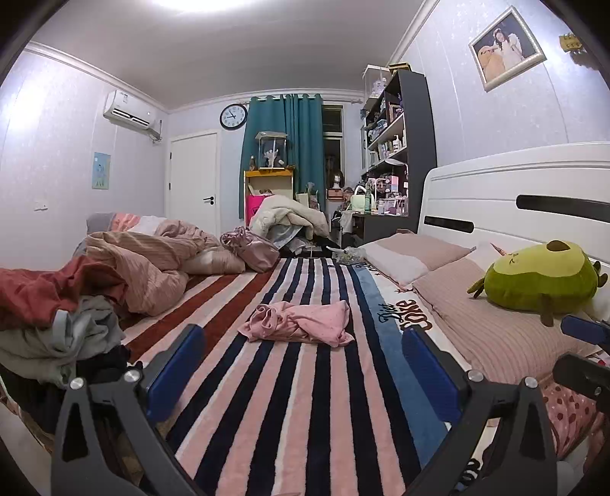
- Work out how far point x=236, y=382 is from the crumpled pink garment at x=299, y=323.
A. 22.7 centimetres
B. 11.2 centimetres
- A
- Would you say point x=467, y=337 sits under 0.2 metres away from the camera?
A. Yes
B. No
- B
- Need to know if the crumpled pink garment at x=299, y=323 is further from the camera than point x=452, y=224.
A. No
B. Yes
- A
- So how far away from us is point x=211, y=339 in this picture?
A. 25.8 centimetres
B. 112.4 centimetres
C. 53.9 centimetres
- C
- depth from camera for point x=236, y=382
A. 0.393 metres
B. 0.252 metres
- A
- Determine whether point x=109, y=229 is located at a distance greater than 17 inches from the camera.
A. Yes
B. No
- A
